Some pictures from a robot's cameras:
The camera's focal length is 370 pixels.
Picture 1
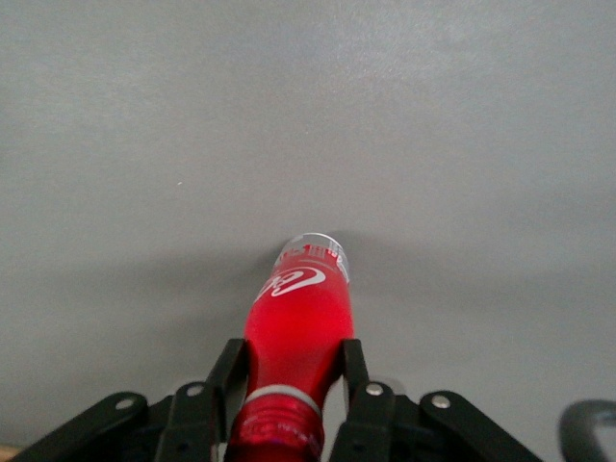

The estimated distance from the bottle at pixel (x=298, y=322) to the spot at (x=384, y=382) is 23.3 centimeters.
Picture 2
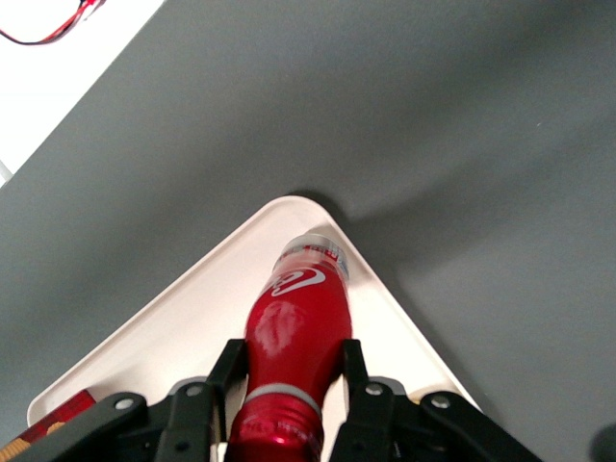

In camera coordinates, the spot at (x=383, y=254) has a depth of 27.6 centimeters.
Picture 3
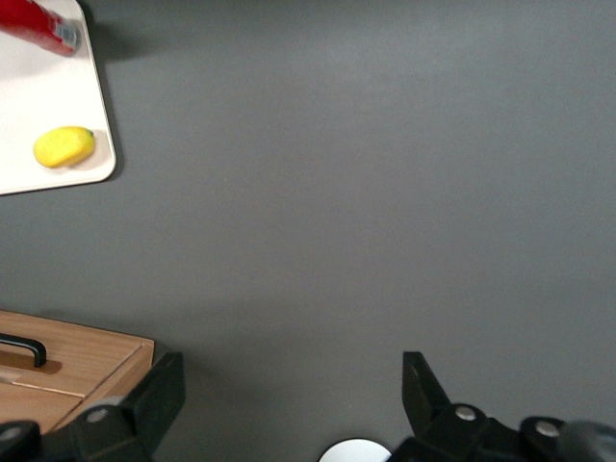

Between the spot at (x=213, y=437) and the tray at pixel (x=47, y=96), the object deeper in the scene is the spot at (x=213, y=437).
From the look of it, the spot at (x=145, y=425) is 11.1 centimeters from the camera.
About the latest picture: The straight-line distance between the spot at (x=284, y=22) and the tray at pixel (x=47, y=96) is 36.5 centimeters.
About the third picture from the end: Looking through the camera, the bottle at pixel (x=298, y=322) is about 14.1 centimeters away.
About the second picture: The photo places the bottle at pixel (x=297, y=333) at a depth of 13.4 centimeters.
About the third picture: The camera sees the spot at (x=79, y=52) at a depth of 53.2 centimeters.
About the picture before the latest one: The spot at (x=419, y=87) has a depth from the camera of 25.3 centimeters.
